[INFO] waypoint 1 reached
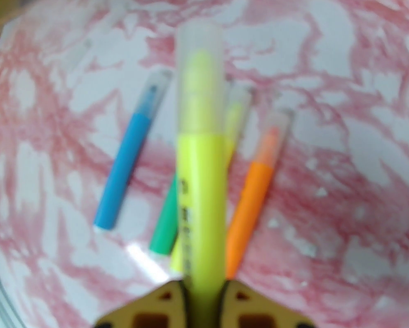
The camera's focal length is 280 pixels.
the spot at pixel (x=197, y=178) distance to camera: 7.9 centimeters.
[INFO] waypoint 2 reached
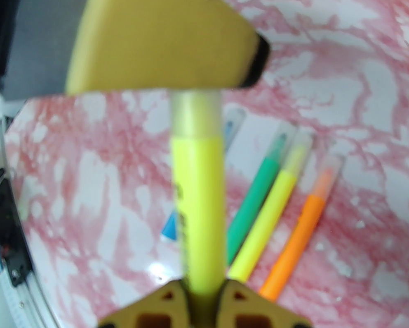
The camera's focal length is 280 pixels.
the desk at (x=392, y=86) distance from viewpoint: 20.4 centimeters.
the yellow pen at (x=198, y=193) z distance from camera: 7.6 centimeters.
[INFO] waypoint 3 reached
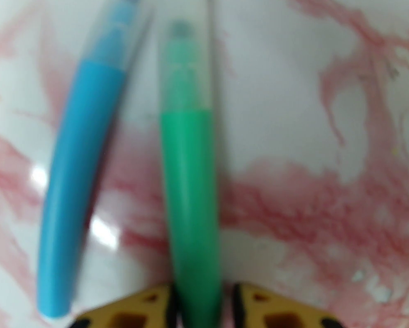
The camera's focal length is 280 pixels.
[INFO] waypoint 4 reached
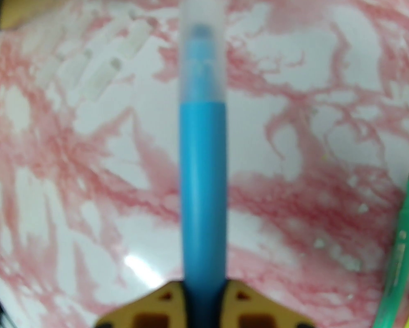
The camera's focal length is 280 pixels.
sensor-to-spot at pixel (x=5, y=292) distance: 23.0 centimeters.
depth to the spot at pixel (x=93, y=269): 19.9 centimeters.
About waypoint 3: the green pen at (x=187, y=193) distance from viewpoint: 7.4 centimeters.
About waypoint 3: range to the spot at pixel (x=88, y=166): 7.5 centimeters.
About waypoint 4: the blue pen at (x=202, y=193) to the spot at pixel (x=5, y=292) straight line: 31.9 centimeters.
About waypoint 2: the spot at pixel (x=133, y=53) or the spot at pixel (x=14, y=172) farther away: The spot at pixel (x=14, y=172).
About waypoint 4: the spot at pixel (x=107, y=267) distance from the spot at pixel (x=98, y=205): 5.0 centimeters.
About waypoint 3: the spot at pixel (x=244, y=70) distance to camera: 8.2 centimeters.
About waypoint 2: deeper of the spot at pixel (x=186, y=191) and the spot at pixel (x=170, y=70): The spot at pixel (x=186, y=191).
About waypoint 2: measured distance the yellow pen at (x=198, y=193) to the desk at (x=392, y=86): 23.3 centimeters.
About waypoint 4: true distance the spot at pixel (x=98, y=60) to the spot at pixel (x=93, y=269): 18.5 centimeters.
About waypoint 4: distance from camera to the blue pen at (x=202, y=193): 7.9 centimeters.
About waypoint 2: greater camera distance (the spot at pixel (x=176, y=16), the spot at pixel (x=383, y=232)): The spot at pixel (x=383, y=232).
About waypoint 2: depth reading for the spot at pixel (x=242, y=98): 26.3 centimeters.
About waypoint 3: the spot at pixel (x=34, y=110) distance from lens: 8.0 centimeters.
